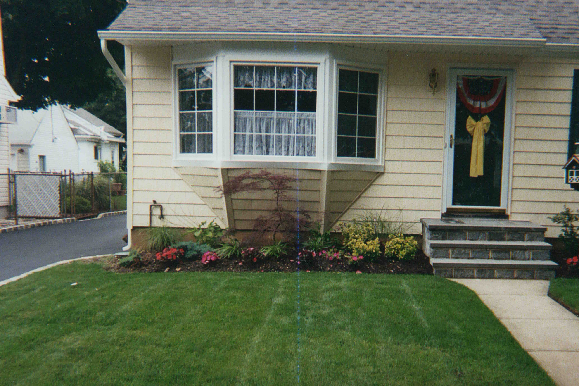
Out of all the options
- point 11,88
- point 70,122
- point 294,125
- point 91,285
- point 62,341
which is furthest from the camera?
point 70,122

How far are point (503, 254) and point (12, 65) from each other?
1547 centimetres

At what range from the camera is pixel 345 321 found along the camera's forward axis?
384cm

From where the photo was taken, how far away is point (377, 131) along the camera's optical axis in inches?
250

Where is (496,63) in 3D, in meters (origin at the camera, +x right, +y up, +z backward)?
(3.08, 1.94, -6.29)

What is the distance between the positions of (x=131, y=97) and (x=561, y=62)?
648cm

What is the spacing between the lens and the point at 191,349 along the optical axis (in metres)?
3.38

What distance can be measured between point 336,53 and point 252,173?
203 centimetres

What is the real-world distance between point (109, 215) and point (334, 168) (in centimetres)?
977

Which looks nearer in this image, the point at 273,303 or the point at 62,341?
the point at 62,341

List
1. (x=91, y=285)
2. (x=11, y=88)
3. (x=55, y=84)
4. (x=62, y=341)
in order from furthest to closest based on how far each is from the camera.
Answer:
1. (x=55, y=84)
2. (x=11, y=88)
3. (x=91, y=285)
4. (x=62, y=341)

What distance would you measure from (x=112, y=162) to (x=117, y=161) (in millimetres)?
4754

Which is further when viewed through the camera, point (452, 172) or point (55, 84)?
point (55, 84)

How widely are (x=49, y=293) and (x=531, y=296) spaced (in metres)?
5.38

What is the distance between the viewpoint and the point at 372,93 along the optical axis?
6297 millimetres

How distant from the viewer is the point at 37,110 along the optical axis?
54.0 feet

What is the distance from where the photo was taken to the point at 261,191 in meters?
6.04

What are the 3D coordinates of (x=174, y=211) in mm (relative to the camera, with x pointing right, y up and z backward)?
(-1793, -287, -6574)

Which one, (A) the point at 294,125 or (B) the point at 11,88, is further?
(B) the point at 11,88

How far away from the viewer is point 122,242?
26.9 feet

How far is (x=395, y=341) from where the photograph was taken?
137 inches

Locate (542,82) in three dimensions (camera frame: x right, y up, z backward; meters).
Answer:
(3.78, 1.65, -6.29)

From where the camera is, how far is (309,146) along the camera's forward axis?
19.6ft
